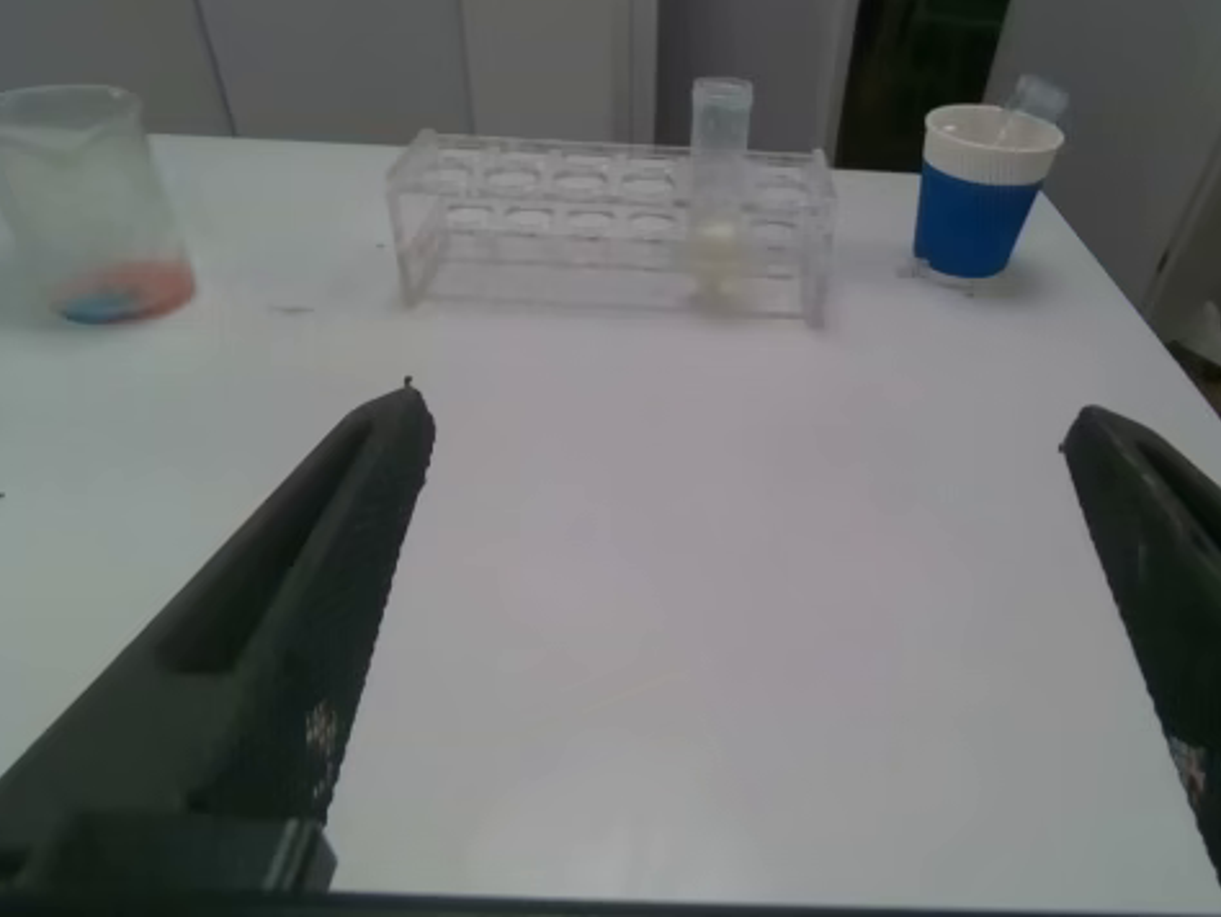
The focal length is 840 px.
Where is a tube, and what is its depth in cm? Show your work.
Location: (719, 199)
Endpoints: (716, 312), (720, 78)
Span in pixels = √((720 - 716)² + (312 - 78)²) = 234 px
Real span ≈ 12.3 cm
Depth = focal length · real span / span in pixels = 840 · 12.3 / 234 = 44.2 cm
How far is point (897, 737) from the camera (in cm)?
27.6
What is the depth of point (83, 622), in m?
0.30
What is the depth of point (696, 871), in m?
0.24
